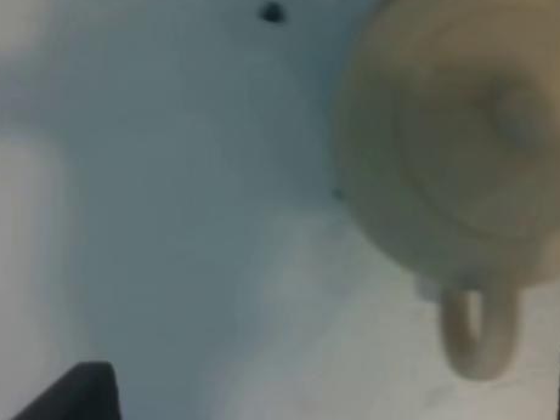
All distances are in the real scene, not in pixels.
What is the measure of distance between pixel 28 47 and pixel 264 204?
3.85 inches

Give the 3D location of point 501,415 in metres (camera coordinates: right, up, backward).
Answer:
(0.076, -0.071, -0.253)

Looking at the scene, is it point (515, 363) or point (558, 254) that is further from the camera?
point (515, 363)

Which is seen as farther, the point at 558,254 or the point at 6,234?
the point at 6,234

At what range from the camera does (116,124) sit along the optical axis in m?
0.261

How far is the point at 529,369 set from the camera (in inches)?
9.87

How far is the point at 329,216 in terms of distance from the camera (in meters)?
0.253

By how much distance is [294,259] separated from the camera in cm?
25.7

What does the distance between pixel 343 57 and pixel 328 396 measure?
0.386 ft

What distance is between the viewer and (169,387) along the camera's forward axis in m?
0.267

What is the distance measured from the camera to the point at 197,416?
0.267 metres

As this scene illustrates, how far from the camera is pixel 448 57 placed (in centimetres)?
17.8

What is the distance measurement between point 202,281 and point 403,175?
0.103 m

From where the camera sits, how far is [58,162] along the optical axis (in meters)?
0.265

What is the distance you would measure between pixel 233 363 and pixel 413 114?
124 mm

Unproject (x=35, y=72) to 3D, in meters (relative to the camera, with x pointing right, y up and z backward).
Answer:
(-0.084, 0.048, -0.262)

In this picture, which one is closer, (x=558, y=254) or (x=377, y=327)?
(x=558, y=254)

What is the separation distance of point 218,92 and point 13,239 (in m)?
0.090

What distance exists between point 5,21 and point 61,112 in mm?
36

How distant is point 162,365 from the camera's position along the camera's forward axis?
0.875 ft

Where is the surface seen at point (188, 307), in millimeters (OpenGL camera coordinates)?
(-32, -34, -264)
